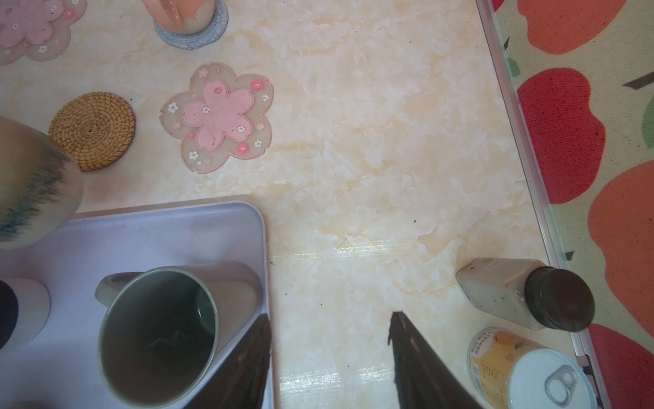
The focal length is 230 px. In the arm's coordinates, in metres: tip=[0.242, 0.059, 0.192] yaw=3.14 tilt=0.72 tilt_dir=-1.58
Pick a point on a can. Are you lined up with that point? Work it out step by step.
Can: pixel (530, 368)
Spot straight below the gripper: (328, 282)
Error right in the picture ~ 0.176 m
Error up in the picture ~ -0.064 m
Picture right, in the arm's axes = (cos(yaw), sin(yaw)) = (cos(3.14), sin(3.14)) = (-1.000, 0.002)
Picture up, in the arm's axes = (-sin(yaw), cos(yaw)) = (-0.002, -1.000)
Move = error right * picture right + error up * picture up = 0.176 * (-1.000, 0.002) + (-0.064) * (-0.002, -1.000) = (-0.176, 0.064) m
Goal = tip + move = (0.242, 0.059) + (-0.176, 0.064) = (0.066, 0.123) m
Distance to move = sqrt((-0.176)**2 + 0.064**2) = 0.187 m
Lined up (within 0.02 m)? 0.187 >= 0.02, so no
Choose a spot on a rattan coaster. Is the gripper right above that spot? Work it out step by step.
Rattan coaster: pixel (93, 130)
Spot straight below the gripper: (328, 282)
Error right in the picture ~ -0.310 m
Error up in the picture ~ 0.181 m
Picture right, in the arm's axes = (cos(yaw), sin(yaw)) = (cos(3.14), sin(3.14)) = (-1.000, 0.002)
Picture up, in the arm's axes = (-sin(yaw), cos(yaw)) = (-0.002, -1.000)
Move = error right * picture right + error up * picture up = -0.310 * (-1.000, 0.002) + 0.181 * (-0.002, -1.000) = (0.310, -0.182) m
Goal = tip + move = (0.242, 0.059) + (0.310, -0.182) = (0.552, -0.123) m
Distance to move = sqrt(0.310**2 + (-0.182)**2) = 0.359 m
Lined up (within 0.02 m)? 0.359 >= 0.02, so no
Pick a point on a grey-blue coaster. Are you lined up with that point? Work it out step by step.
Grey-blue coaster: pixel (196, 38)
Spot straight below the gripper: (328, 282)
Error right in the picture ~ -0.193 m
Error up in the picture ~ 0.320 m
Picture right, in the arm's axes = (cos(yaw), sin(yaw)) = (cos(3.14), sin(3.14)) = (-1.000, 0.002)
Picture up, in the arm's axes = (-sin(yaw), cos(yaw)) = (-0.002, -1.000)
Move = error right * picture right + error up * picture up = -0.193 * (-1.000, 0.002) + 0.320 * (-0.002, -1.000) = (0.192, -0.320) m
Goal = tip + move = (0.242, 0.059) + (0.192, -0.320) = (0.434, -0.261) m
Distance to move = sqrt(0.192**2 + (-0.320)**2) = 0.373 m
Lined up (within 0.02 m)? 0.373 >= 0.02, so no
